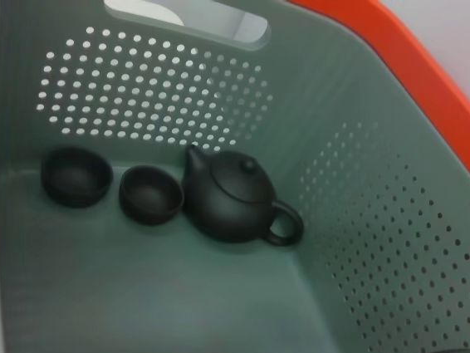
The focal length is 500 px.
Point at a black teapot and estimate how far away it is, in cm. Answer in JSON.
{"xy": [227, 199], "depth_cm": 36.9}
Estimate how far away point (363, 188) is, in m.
0.36
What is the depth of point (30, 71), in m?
0.30
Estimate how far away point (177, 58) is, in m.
0.34
